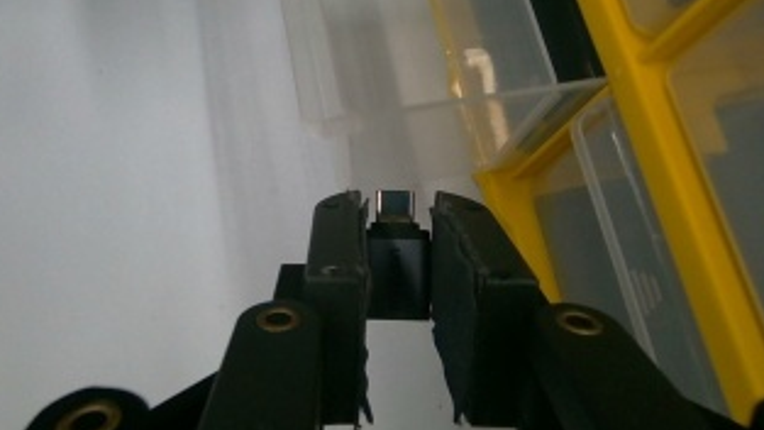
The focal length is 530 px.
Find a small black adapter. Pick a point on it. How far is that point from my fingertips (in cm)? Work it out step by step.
Where the fingertips would meet: at (385, 226), depth: about 11.2 cm
Small black adapter: at (394, 257), depth: about 8.8 cm
Forward = object depth - fingertip depth = 8.8 - 11.2 = -2.4 cm
Right of the fingertips: about 0.0 cm
Down from the fingertips: about 0.4 cm
Total distance = sqrt(forward^2 + right^2 + down^2) = sqrt((-2.4)^2 + 0.0^2 + 0.4^2) = 2.4 cm
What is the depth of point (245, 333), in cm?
6.3
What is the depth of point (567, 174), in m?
0.206
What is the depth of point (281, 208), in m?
0.252
